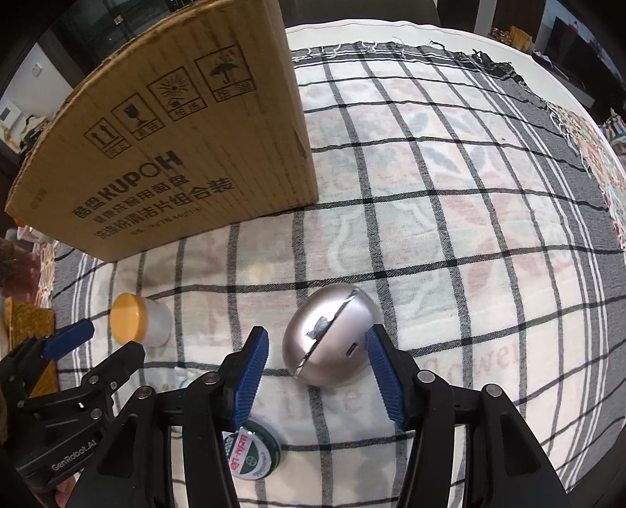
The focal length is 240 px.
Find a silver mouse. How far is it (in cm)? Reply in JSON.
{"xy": [324, 351], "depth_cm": 12.0}
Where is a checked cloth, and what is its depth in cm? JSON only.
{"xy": [457, 207], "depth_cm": 16.1}
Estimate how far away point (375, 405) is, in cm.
13.4
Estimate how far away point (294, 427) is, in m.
0.14
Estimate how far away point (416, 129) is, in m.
0.19
